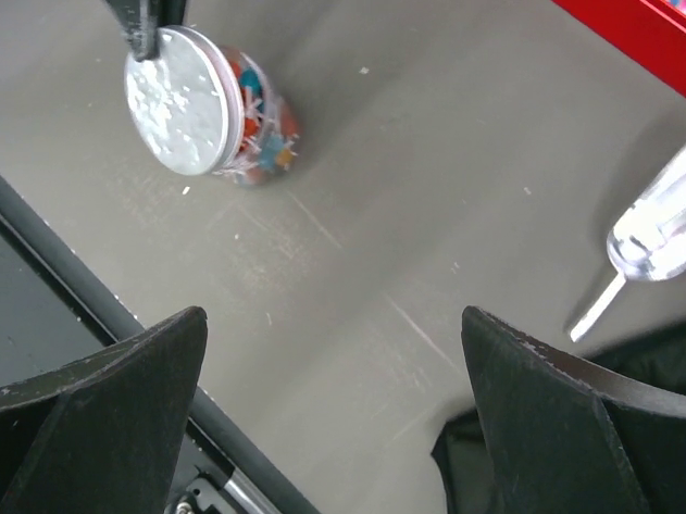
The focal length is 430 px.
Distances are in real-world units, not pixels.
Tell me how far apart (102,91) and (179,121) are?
17.9 cm

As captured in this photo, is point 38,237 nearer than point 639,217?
No

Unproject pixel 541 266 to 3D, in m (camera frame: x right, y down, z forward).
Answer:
(0.166, 0.008, 0.352)

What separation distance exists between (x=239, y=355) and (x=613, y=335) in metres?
0.320

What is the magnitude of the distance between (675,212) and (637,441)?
313 mm

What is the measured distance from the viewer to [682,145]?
33.7 centimetres

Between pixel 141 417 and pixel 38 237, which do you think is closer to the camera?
pixel 141 417

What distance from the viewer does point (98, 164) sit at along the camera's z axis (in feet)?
1.269

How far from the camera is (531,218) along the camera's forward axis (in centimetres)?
35.1

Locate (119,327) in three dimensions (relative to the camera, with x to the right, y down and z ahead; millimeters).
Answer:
(-209, 66, 396)

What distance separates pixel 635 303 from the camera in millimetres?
345

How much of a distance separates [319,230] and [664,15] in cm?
28.9

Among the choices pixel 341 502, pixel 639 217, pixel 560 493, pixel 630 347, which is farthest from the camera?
pixel 341 502

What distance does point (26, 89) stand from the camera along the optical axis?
1.281 ft

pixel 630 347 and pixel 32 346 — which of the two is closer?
pixel 630 347

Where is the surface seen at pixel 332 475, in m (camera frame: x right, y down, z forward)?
(-0.010, 0.196, 0.379)

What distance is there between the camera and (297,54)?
36.4 centimetres

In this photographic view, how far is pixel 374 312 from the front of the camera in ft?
1.209

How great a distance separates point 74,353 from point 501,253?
39.6 cm

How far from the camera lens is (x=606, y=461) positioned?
0.070m

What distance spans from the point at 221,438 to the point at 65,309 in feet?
0.618

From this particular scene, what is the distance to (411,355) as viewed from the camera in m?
0.367

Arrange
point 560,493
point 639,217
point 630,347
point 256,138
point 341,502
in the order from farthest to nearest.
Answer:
point 341,502 → point 630,347 → point 639,217 → point 256,138 → point 560,493
